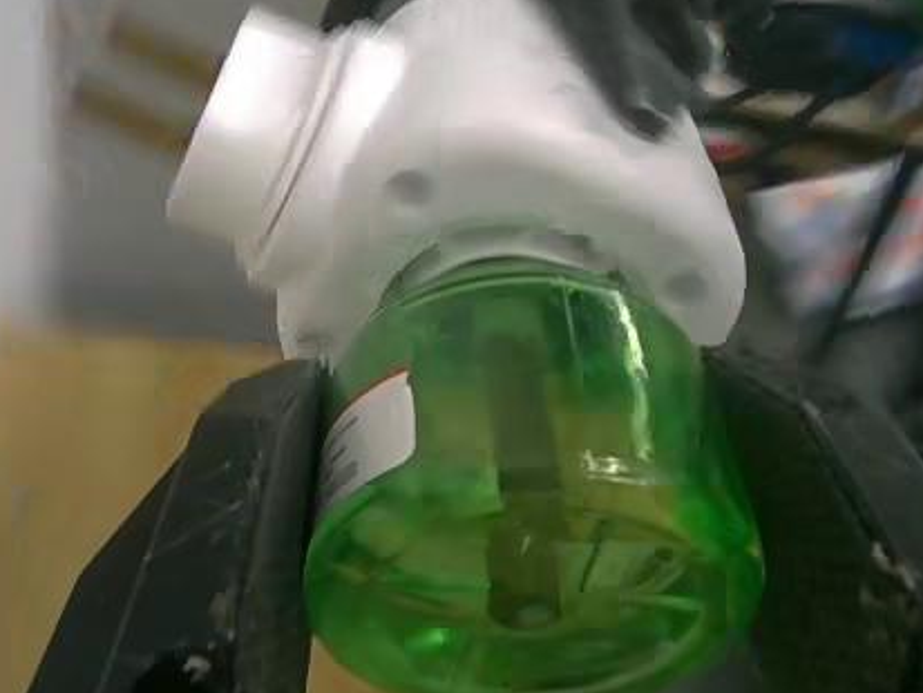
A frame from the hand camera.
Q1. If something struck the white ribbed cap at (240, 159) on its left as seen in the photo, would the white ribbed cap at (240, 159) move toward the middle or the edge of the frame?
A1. The middle.

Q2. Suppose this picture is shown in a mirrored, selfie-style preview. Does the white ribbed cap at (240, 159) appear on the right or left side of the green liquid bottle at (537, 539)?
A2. Right.

